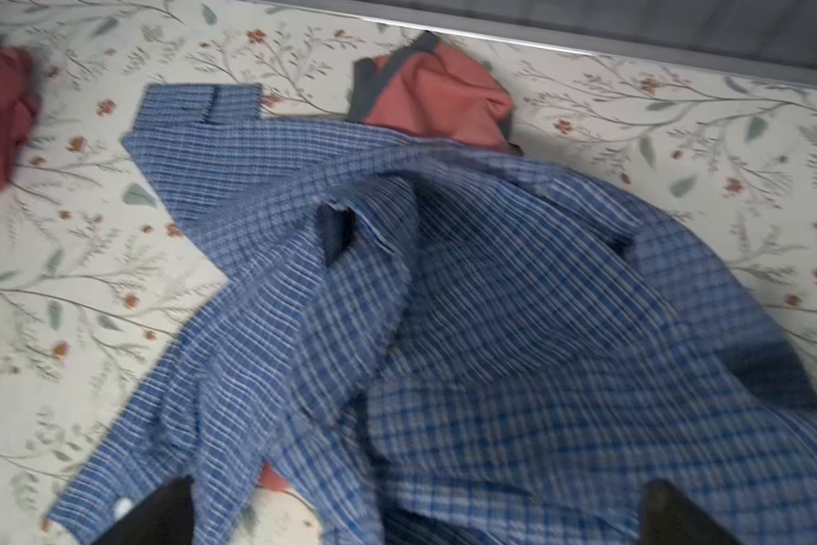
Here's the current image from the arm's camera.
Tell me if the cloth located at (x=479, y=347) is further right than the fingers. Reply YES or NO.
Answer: YES.
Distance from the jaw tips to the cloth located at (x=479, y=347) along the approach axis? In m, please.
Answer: Something like 0.096 metres.
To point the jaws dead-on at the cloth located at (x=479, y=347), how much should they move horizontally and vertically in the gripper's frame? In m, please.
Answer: You'd move 0.028 metres to the right and 0.038 metres down.
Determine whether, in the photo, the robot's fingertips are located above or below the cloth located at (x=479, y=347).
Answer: The robot's fingertips appear below the cloth located at (x=479, y=347) in the photo.
